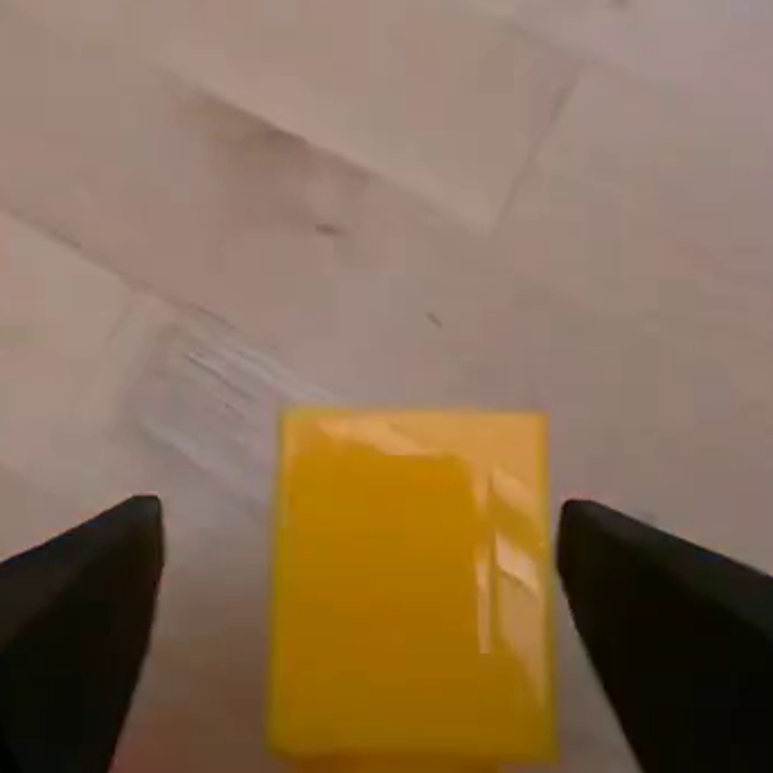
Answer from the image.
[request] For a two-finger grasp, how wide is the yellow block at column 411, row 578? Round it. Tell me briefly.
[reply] Probably around 3 cm.
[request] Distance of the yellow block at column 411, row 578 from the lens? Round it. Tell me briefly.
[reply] 8 cm or so.
